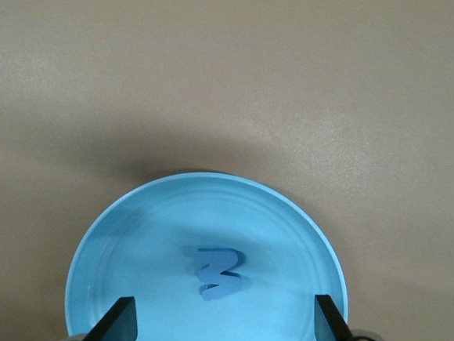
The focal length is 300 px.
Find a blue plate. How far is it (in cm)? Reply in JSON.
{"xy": [137, 251], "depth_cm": 22.5}
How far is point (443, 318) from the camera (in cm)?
23.5
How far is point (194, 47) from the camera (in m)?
0.214
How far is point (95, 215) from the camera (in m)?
0.227
